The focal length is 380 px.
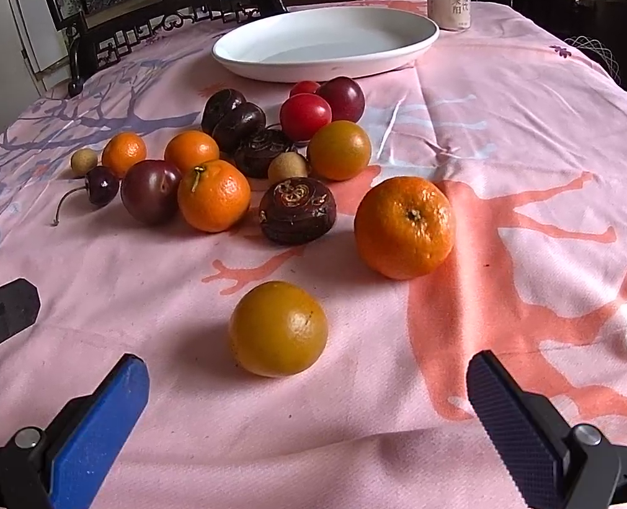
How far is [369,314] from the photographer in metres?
0.161

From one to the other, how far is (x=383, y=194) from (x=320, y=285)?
51 millimetres

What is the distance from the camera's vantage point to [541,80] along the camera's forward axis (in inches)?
12.23

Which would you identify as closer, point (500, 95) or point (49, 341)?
point (49, 341)

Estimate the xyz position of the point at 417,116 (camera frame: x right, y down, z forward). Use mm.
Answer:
(81, -107, 275)

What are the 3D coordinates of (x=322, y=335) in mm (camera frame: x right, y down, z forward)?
(3, 29, 137)

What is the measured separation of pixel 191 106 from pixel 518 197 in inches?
11.95

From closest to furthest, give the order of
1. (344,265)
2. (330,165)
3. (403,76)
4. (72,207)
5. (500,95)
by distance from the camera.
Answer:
(344,265), (330,165), (72,207), (500,95), (403,76)

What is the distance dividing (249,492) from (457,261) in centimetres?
13.3

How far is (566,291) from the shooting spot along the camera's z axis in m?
0.149

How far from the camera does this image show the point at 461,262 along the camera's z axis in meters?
0.171

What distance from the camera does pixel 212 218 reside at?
196mm

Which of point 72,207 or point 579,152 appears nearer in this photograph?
point 579,152

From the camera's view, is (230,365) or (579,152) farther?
(579,152)

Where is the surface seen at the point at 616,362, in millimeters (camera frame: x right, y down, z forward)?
(127, 46, 118)

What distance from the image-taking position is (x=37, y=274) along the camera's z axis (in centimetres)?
20.5

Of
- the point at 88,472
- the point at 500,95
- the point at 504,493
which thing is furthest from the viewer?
the point at 500,95

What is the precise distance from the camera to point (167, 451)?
0.125m

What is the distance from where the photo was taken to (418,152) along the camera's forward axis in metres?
0.243

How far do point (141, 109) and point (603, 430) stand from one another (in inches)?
17.71

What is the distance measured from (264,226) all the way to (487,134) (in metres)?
0.176

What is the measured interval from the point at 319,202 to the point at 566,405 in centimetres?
14.7

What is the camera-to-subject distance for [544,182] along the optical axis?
204 millimetres
